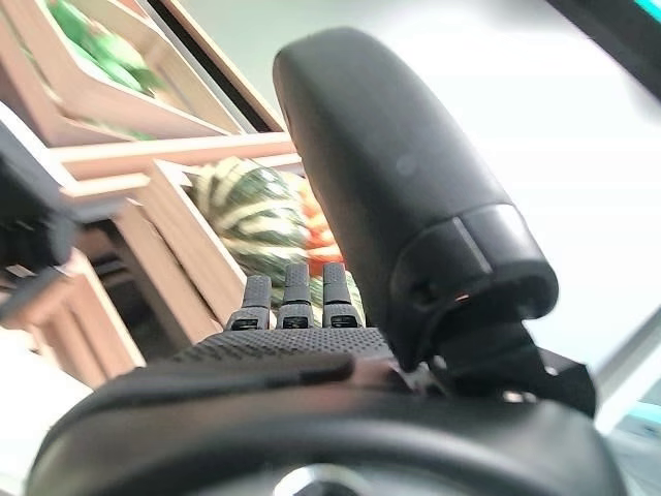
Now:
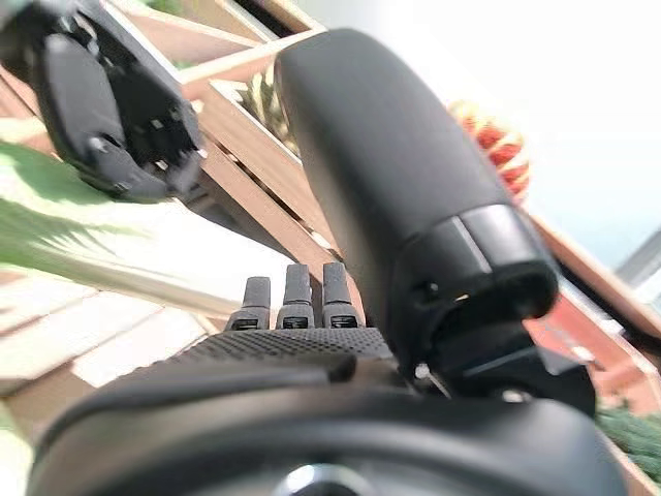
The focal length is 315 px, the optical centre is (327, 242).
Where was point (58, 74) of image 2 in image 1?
out of view
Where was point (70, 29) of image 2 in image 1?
out of view
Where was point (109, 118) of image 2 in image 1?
out of view
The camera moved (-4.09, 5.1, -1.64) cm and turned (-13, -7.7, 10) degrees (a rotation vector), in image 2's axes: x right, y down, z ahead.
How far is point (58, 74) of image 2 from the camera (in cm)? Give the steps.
Same point in image 1: out of view, so can't triangulate
Estimated depth ≈ 15.2 cm
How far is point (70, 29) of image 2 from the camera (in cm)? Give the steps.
Same point in image 1: out of view, so can't triangulate
Estimated depth ≈ 16.3 cm
